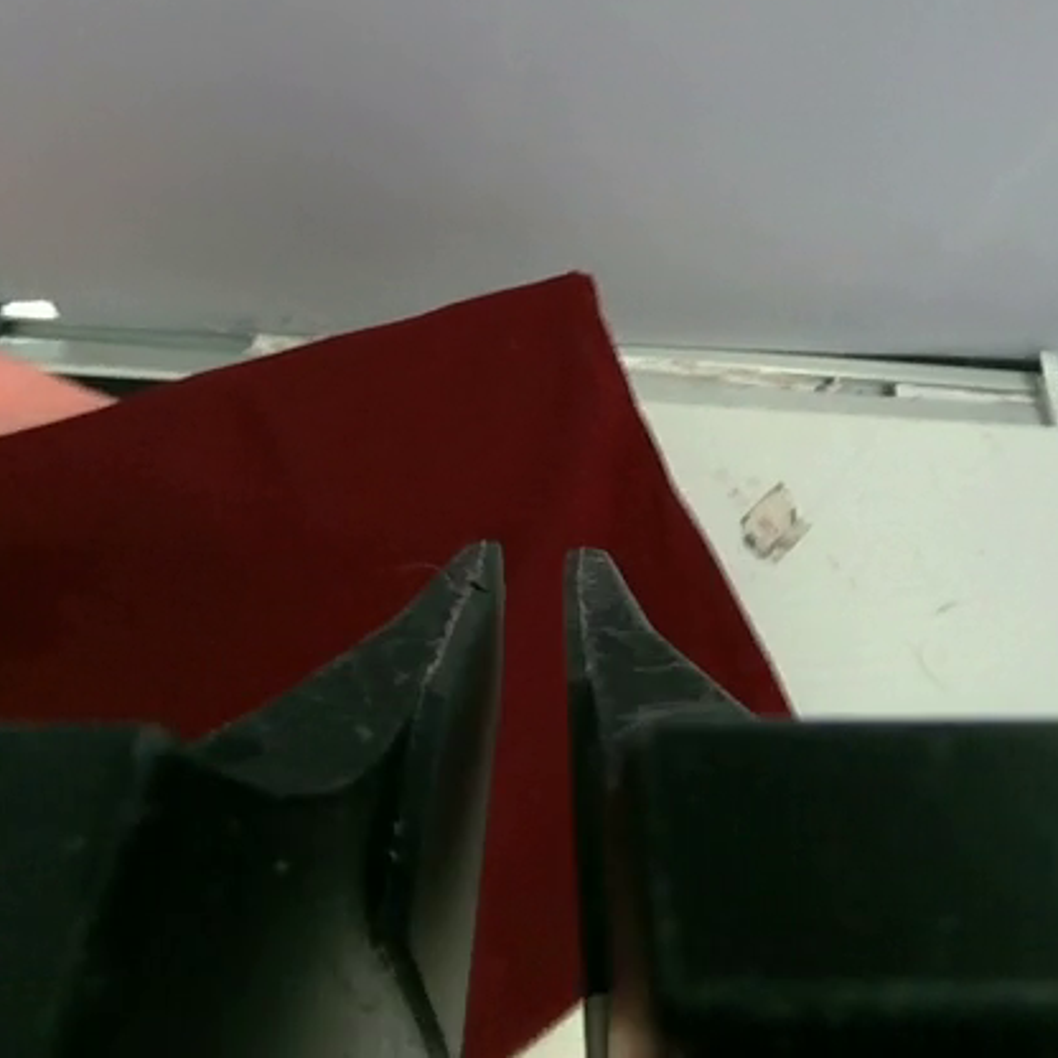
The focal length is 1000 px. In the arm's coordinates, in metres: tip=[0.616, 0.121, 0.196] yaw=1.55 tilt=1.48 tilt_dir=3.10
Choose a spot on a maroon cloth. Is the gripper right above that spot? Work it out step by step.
Maroon cloth: at (161, 555)
Spot straight below the gripper: (426, 834)
Gap right in the picture ≈ -0.080 m
Gap up in the picture ≈ 0.059 m
Picture right, in the arm's axes = (cos(yaw), sin(yaw)) = (cos(1.55), sin(1.55)) = (0.021, 1.000)
Picture up, in the arm's axes = (-sin(yaw), cos(yaw)) = (-1.000, 0.021)
Move = gap right × picture right + gap up × picture up = -0.080 × (0.021, 1.000) + 0.059 × (-1.000, 0.021) = (-0.061, -0.079) m
Target = tip + move = (0.616, 0.121) + (-0.061, -0.079) = (0.555, 0.042) m
Distance to move = √((-0.061)² + (-0.079)²) = 0.100 m
Lined up (within 0.02 m)? 0.100 ≥ 0.02, so no
